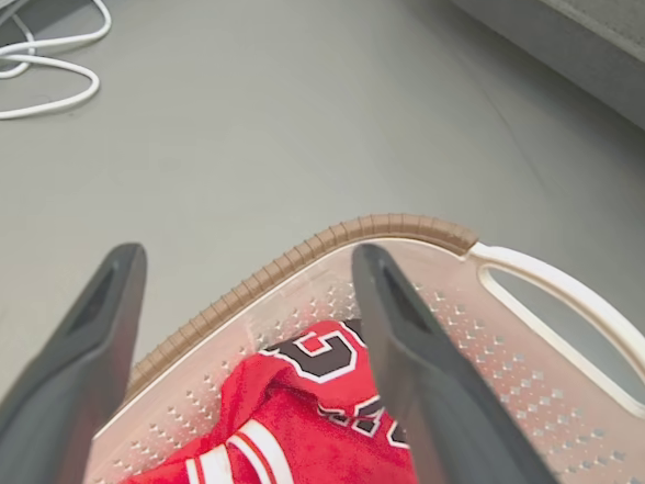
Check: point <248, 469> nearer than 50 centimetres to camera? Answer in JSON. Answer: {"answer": true}
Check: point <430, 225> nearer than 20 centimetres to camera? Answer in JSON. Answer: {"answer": false}
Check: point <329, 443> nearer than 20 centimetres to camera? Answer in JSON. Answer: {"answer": false}
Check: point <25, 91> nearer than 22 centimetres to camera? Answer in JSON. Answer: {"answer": false}
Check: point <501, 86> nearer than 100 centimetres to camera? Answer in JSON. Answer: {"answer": true}
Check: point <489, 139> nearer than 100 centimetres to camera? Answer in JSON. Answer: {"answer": true}
